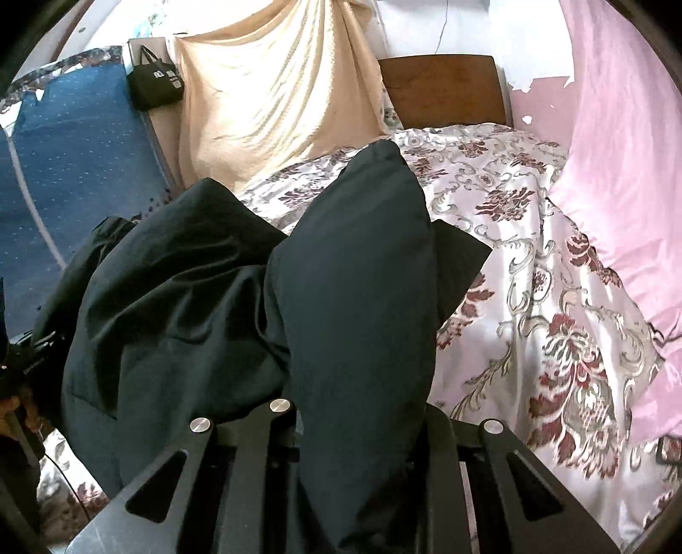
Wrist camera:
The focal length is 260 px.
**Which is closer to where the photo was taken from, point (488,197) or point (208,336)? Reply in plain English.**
That would be point (208,336).

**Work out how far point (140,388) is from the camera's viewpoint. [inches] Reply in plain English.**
I'd estimate 4 inches.

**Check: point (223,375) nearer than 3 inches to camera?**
no

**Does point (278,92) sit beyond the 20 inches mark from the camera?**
yes

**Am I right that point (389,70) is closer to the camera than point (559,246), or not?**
no

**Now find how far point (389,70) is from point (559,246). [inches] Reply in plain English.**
The distance is about 57 inches.

